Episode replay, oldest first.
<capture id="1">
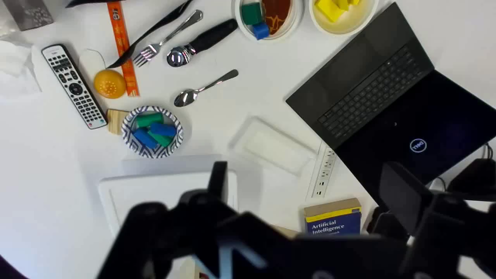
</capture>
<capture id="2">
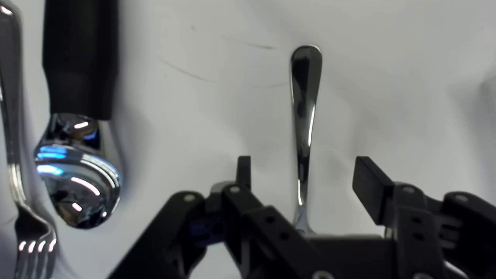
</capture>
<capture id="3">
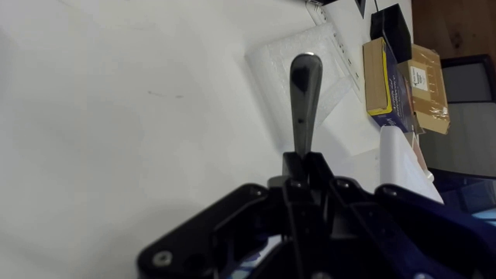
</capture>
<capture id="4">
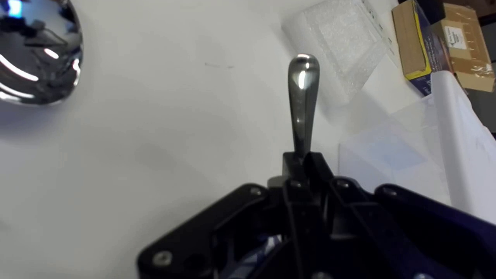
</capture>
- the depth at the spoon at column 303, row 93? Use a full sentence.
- From the lens, the spoon at column 303, row 93 is about 6.9 inches away.
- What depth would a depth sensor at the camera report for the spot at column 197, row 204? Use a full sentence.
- The estimated depth of the spot at column 197, row 204 from the camera is 7.6 inches.
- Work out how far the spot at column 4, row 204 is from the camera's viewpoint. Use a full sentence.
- The depth of the spot at column 4, row 204 is 5.0 inches.
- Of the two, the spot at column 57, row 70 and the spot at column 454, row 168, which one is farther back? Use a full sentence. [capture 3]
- In terms of distance to the camera, between the spot at column 57, row 70 and the spot at column 454, row 168 the larger belongs to the spot at column 454, row 168.
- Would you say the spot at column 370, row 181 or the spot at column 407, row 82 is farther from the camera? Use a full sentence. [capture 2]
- In terms of distance to the camera, between the spot at column 370, row 181 and the spot at column 407, row 82 the larger belongs to the spot at column 407, row 82.
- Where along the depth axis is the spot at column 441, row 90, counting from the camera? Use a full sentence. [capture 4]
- The spot at column 441, row 90 lies at roughly 9.9 inches from the camera.
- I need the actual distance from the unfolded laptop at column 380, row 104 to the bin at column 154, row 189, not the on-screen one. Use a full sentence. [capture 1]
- The unfolded laptop at column 380, row 104 and the bin at column 154, row 189 sit about 27.6 inches from each other.
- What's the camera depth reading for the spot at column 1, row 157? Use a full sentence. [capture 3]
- Seen from the camera, the spot at column 1, row 157 lies at a depth of 5.6 inches.
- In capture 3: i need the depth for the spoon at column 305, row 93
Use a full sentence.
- From the lens, the spoon at column 305, row 93 is about 6.8 inches away.
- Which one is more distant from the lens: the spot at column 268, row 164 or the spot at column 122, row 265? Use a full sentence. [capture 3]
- Looking at the spot at column 268, row 164 and the spot at column 122, row 265, the one further back is the spot at column 268, row 164.
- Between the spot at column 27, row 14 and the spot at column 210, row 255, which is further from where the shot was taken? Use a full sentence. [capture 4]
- Of the spot at column 210, row 255 and the spot at column 27, row 14, the camera is farther from the spot at column 27, row 14.
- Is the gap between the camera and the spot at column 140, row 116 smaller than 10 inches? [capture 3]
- Yes.
